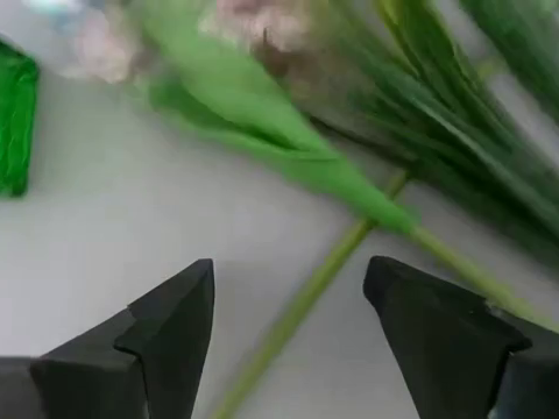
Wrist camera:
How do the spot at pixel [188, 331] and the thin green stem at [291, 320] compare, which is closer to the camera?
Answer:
the spot at pixel [188, 331]
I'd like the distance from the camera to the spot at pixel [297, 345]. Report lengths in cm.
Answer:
about 10.8 centimeters
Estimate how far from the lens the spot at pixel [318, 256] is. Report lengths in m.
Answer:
about 0.105 meters
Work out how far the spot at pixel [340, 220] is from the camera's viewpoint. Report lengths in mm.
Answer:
about 103 millimeters
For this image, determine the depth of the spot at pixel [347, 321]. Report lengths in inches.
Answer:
about 4.2 inches
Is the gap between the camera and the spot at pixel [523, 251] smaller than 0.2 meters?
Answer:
yes
